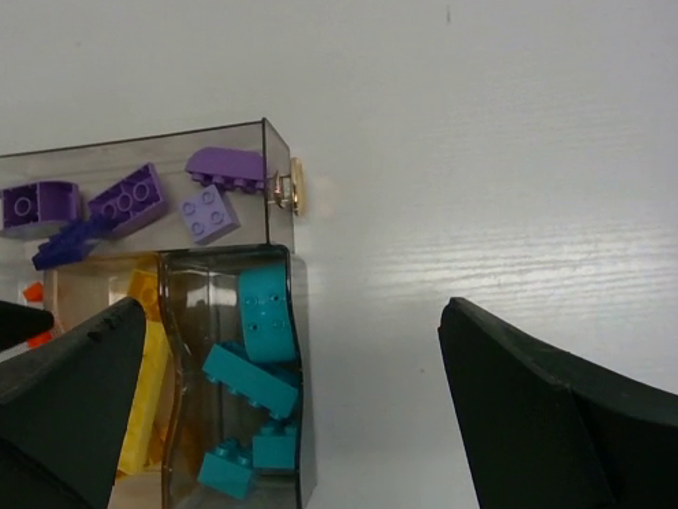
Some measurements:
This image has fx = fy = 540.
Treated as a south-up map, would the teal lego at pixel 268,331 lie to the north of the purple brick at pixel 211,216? Yes.
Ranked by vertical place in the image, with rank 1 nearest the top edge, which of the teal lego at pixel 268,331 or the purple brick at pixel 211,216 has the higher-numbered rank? The teal lego.
